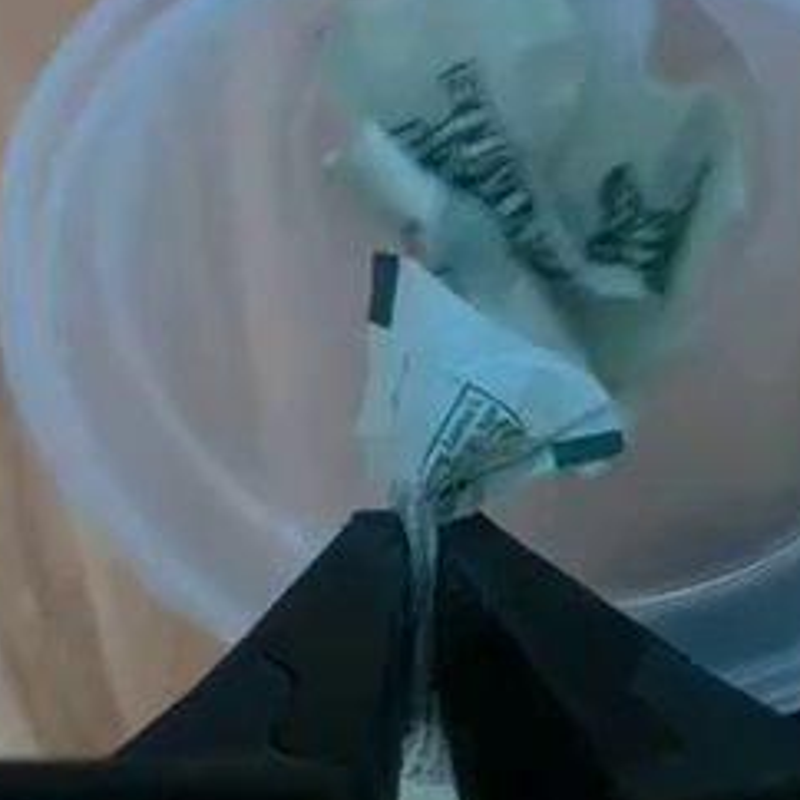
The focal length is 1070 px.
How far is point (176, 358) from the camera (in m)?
0.19
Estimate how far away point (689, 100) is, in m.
0.14
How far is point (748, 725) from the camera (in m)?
0.06
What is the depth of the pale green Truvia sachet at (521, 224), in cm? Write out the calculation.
Real size: about 4.4 cm
Edge pixels: (402, 236), (741, 202)
Apparent size = sqrt((741 - 402)^2 + (236 - 202)^2) = 341 px
Distance = focal length * real size / apparent size = 1070 * 4.4 / 341 = 13.8 cm
